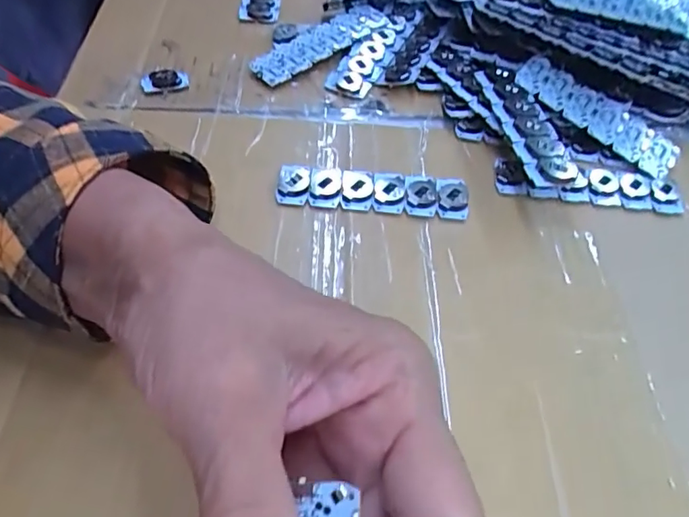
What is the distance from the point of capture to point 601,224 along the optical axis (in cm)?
30.5

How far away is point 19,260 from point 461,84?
0.275m

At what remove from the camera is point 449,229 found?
0.981 feet

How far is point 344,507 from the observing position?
5.10 inches

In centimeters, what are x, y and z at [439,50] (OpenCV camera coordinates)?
(6.8, -14.8, 38.3)

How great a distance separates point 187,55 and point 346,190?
17.2 centimetres

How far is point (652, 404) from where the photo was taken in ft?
0.799

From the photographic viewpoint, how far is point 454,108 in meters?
0.345

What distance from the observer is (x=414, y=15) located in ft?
1.321

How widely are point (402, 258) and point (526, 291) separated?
6.6 cm

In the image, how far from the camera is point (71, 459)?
0.218 metres

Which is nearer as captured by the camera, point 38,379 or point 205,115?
point 38,379

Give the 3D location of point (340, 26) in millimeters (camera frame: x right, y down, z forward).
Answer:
(-3, -168, 391)

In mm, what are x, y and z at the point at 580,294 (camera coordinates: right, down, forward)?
(121, 18, 275)

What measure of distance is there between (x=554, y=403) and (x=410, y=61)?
0.777 ft

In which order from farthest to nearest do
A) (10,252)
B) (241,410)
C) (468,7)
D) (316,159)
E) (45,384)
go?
(468,7), (316,159), (45,384), (10,252), (241,410)

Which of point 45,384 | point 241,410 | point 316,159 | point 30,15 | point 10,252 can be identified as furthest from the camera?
point 30,15

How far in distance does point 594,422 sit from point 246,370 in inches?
7.13

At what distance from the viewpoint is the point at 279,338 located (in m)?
0.135

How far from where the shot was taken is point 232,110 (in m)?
0.353

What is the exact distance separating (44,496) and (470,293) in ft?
0.679

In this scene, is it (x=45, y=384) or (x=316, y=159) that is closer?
(x=45, y=384)
